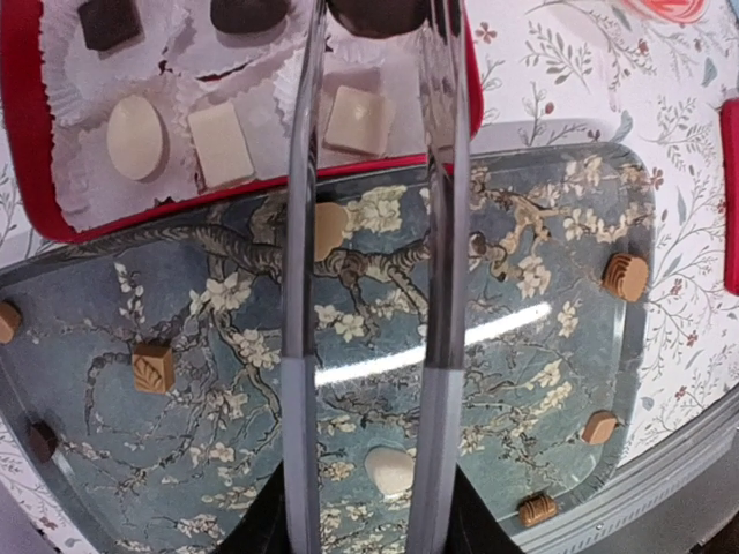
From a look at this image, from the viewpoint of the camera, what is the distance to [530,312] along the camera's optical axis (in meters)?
0.221

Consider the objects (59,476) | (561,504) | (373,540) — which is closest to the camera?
(59,476)

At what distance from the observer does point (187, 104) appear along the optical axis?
0.487ft

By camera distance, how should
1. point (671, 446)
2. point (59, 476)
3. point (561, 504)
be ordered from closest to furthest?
point (59, 476) → point (561, 504) → point (671, 446)

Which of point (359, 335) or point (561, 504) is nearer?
point (359, 335)

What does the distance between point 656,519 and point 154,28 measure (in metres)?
0.719

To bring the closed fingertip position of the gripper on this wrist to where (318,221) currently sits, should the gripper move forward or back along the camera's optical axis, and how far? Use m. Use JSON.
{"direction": "forward", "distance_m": 0.078}

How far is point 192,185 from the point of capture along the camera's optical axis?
0.155m

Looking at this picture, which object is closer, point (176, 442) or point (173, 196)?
point (173, 196)

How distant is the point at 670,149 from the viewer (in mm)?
216

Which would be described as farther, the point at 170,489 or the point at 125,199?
the point at 170,489

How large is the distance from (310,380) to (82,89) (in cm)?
17.0

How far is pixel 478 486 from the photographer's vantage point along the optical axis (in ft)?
0.844

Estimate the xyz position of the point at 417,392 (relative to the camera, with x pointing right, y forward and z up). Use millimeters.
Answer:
(30, 220, -71)

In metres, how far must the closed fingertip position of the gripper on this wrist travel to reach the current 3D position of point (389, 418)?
0.134

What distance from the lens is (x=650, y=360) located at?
26.7 centimetres

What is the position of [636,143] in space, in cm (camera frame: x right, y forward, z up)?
(18.0, 21.0, 8.5)

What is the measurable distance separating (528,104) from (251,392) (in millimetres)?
221

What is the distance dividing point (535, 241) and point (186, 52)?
0.203 m

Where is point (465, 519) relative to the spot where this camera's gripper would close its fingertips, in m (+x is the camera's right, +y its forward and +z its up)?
(0.018, -0.032, 0.006)

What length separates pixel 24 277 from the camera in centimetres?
16.4

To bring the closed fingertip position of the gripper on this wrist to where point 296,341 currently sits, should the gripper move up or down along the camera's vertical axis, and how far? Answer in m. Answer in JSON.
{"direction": "up", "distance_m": 0.040}

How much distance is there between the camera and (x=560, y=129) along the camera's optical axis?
19.9 centimetres

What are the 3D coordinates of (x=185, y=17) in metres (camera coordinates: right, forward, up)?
(-0.080, 0.137, 0.113)

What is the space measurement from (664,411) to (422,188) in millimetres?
337

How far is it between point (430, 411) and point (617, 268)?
215 millimetres

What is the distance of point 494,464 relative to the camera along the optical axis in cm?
25.3
